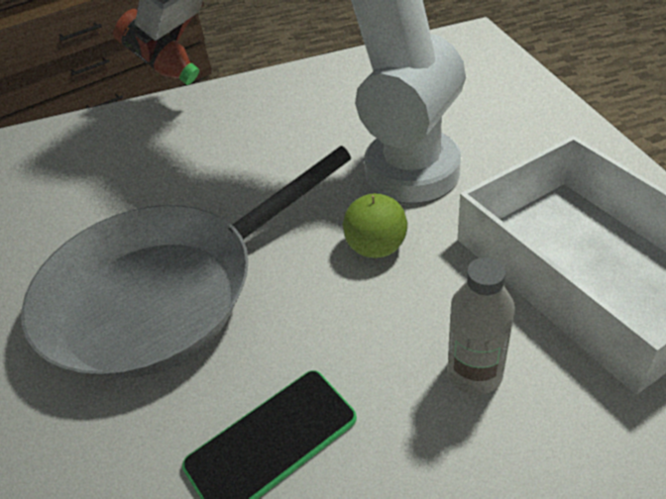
How far does the bottle at (163,53) lie from the point of view of this shot? Give it in millimetres.
Answer: approximately 899 mm
How far does the camera sit from the pan at (148,284)? Give it in millimetres.
Answer: approximately 712 mm
how much further is the point at (576,88) than the point at (319,462) from the cam
Give it in millimetres.
Answer: approximately 1478 mm
Kindly provide the distance between the pan at (148,284) and the bin at (613,257). Give it in millimetres.
Answer: approximately 530 mm
From where the camera is, is the point at (422,81) the more distant one compared to the point at (355,193)? (yes/no)
Answer: no
What's the depth of the bin at (613,257) in this frame? Give it in millimetres.
Answer: approximately 668 mm
